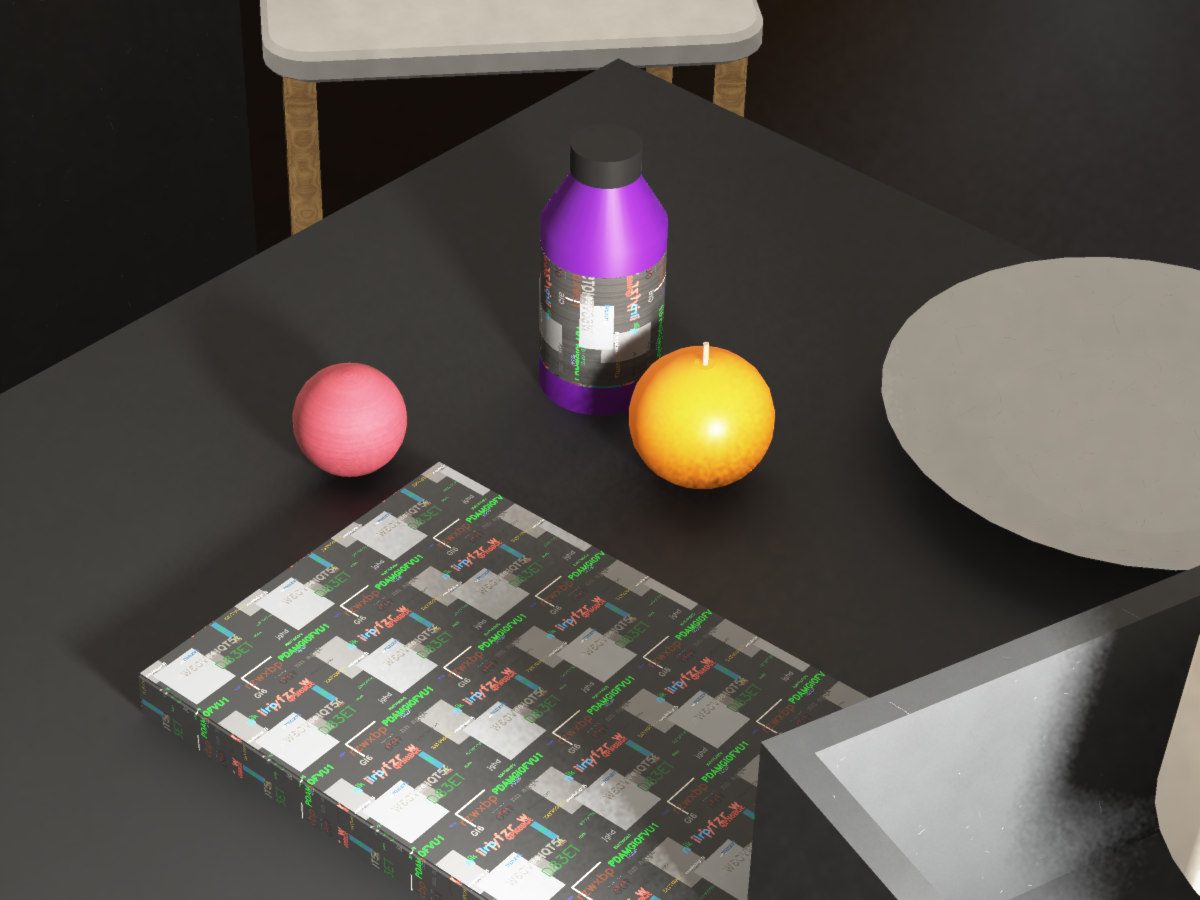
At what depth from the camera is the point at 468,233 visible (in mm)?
1245

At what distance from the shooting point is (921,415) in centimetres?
111.3

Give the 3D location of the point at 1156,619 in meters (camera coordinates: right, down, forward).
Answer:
(0.185, 0.056, 0.865)

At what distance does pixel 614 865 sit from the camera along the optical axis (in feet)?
2.964

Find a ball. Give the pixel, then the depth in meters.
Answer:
(349,419), 1.067 meters

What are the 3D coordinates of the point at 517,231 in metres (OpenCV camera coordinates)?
(-0.039, -0.104, 1.247)

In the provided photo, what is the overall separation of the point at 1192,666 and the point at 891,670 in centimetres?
21.4

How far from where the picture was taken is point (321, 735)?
950 millimetres

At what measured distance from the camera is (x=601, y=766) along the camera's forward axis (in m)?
0.941

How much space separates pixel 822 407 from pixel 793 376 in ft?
0.082

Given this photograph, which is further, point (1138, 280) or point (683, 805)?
point (1138, 280)

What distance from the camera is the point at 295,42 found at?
88.23 inches

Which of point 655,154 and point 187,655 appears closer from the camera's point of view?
point 187,655

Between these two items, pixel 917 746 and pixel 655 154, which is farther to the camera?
pixel 655 154

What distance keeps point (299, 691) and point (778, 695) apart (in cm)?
17.8

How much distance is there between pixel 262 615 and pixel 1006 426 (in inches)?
13.39

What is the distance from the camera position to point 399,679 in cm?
97.4

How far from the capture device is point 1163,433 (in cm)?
112.9
